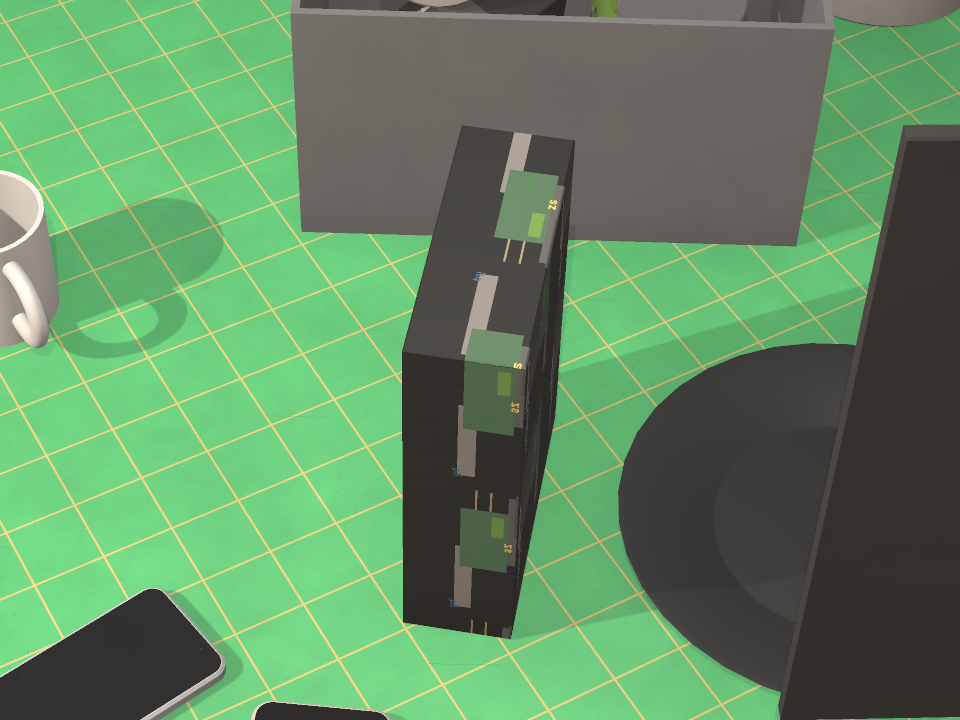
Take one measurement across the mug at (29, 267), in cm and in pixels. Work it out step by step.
Physical span: about 9.4 cm
Edge pixels: (29, 182), (29, 345)
Span in pixels = 345 - 182 = 163 px
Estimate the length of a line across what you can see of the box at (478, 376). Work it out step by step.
Physical span: about 26.1 cm
Edge pixels: (460, 631), (497, 130)
Span in pixels = sqrt((497 - 460)^2 + (631 - 130)^2) = 502 px
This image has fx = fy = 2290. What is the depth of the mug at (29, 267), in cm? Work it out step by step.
Distance from the camera = focal length * physical span / span in pixels = 2290 * 9.4 / 163 = 132.1 cm
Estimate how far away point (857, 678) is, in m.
1.015
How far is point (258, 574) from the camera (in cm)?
121.7
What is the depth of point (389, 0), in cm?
150.2
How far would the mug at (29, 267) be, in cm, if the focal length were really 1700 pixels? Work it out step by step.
Distance from the camera = focal length * physical span / span in pixels = 1700 * 9.4 / 163 = 98.0 cm
